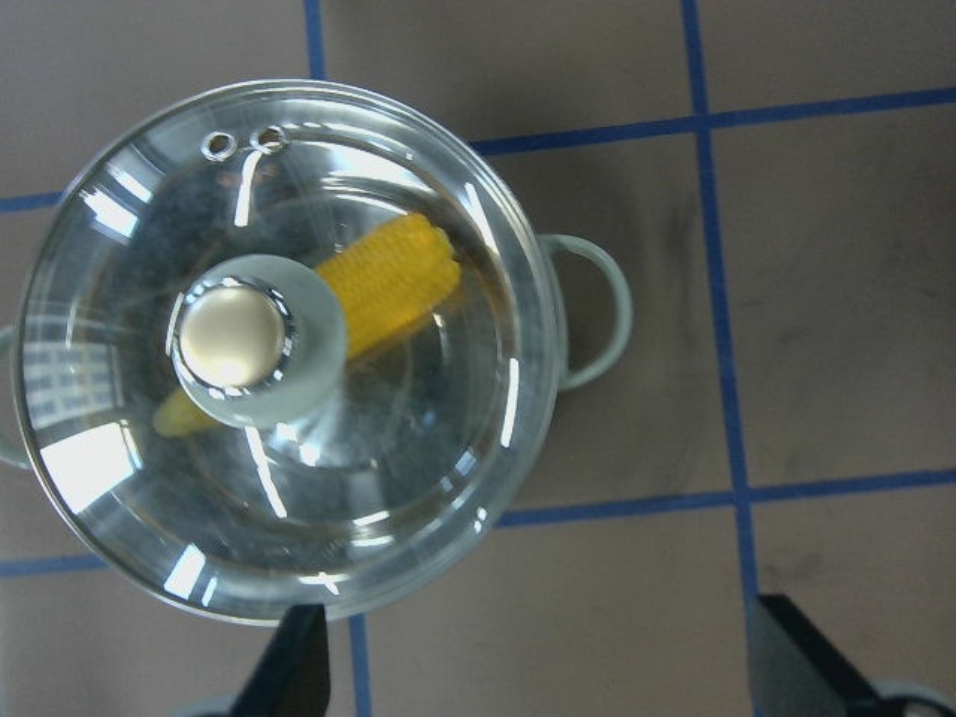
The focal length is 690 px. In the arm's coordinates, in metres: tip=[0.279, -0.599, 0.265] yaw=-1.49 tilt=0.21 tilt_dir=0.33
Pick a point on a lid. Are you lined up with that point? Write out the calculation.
Lid: pixel (290, 220)
Going straight down, the gripper lands at: (526, 502)
Gap right in the picture ≈ -0.116 m
Gap up in the picture ≈ 0.150 m
Picture right, in the arm's axes = (cos(yaw), sin(yaw)) = (cos(-1.49), sin(-1.49)) = (0.081, -0.997)
Picture up, in the arm's axes = (-sin(yaw), cos(yaw)) = (0.997, 0.081)
Move = gap right × picture right + gap up × picture up = -0.116 × (0.081, -0.997) + 0.150 × (0.997, 0.081) = (0.140, 0.128) m
Goal = tip + move = (0.279, -0.599) + (0.140, 0.128) = (0.419, -0.471) m
Length of the move = √(0.140² + 0.128²) = 0.190 m
Lined up (within 0.02 m)? 0.190 ≥ 0.02, so no
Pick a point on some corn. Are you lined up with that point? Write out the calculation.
Corn: pixel (396, 272)
Going straight down, the gripper lands at: (526, 502)
Gap right in the picture ≈ -0.058 m
Gap up in the picture ≈ 0.116 m
Picture right, in the arm's axes = (cos(yaw), sin(yaw)) = (cos(-1.49), sin(-1.49)) = (0.081, -0.997)
Picture up, in the arm's axes = (-sin(yaw), cos(yaw)) = (0.997, 0.081)
Move = gap right × picture right + gap up × picture up = -0.058 × (0.081, -0.997) + 0.116 × (0.997, 0.081) = (0.111, 0.067) m
Goal = tip + move = (0.279, -0.599) + (0.111, 0.067) = (0.390, -0.532) m
Length of the move = √(0.111² + 0.067²) = 0.130 m
Lined up (within 0.02 m)? 0.130 ≥ 0.02, so no
